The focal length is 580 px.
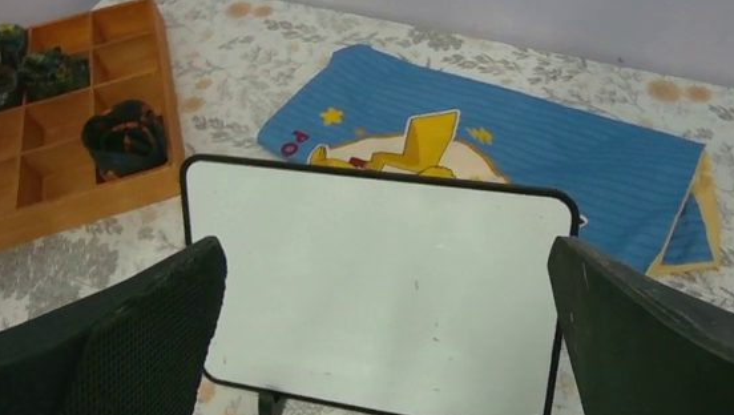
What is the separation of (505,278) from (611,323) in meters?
0.307

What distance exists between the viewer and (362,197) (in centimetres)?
41.5

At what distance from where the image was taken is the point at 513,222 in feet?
1.283

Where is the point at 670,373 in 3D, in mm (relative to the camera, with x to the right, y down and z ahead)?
(45, 25, 85)

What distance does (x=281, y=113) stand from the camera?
692 mm

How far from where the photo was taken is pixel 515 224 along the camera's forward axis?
0.391m

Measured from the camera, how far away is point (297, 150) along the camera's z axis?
65.8 centimetres

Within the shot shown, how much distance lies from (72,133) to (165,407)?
2.378 ft

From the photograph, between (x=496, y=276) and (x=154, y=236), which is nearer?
(x=496, y=276)

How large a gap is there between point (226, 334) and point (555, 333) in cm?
26.6

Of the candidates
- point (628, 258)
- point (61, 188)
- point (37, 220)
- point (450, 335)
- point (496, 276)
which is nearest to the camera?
point (496, 276)

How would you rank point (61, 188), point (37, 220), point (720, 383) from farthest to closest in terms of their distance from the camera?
point (61, 188) → point (37, 220) → point (720, 383)

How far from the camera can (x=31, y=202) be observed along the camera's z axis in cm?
66.2

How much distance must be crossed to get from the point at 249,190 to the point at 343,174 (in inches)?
3.03

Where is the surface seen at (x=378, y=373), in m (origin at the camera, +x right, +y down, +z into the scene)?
(0.010, 0.132, 0.468)

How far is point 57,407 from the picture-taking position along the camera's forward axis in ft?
0.254

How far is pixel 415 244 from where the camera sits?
417mm

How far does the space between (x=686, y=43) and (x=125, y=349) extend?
2.430ft

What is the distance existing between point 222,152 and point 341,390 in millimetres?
343

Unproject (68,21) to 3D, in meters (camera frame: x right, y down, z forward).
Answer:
(-0.420, -0.262, 0.810)

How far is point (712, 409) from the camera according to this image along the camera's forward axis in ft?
0.242

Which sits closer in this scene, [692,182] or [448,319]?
[448,319]

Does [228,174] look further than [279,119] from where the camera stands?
No
